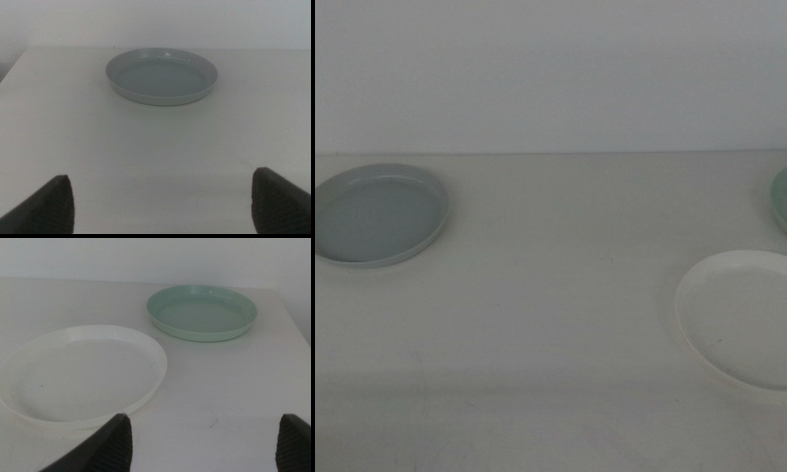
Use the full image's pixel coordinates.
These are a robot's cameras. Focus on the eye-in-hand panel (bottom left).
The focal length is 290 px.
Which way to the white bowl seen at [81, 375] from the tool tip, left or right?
left
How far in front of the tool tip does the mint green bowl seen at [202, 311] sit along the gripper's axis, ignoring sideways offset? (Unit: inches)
17.0 inches
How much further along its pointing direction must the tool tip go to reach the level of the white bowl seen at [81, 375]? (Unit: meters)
0.233 meters
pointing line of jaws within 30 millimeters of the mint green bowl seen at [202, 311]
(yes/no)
no
